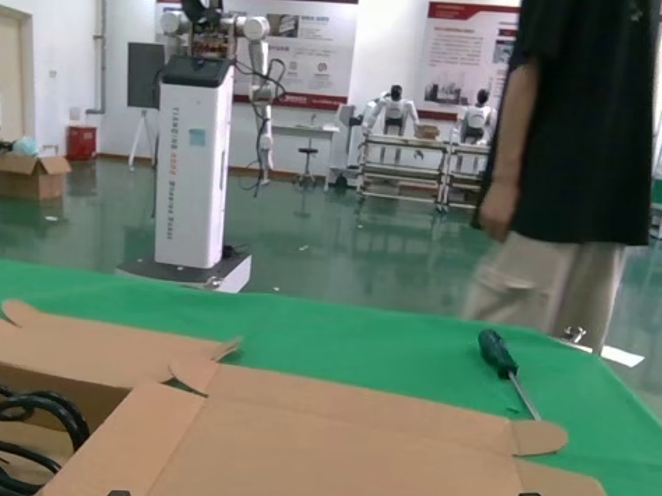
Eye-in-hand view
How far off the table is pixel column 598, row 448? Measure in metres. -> approx. 0.000 meters
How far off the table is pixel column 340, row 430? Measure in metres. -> approx. 0.058 meters
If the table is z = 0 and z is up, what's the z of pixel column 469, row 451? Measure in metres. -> approx. 0.054 meters
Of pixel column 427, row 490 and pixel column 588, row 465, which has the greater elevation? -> pixel column 427, row 490
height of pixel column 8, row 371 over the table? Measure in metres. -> approx. 0.048 meters
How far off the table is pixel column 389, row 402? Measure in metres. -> approx. 0.059 meters
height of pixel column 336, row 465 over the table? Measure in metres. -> approx. 0.057 meters
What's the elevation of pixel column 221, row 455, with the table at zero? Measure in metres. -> approx. 0.060 meters
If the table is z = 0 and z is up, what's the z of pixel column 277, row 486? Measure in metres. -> approx. 0.058 meters
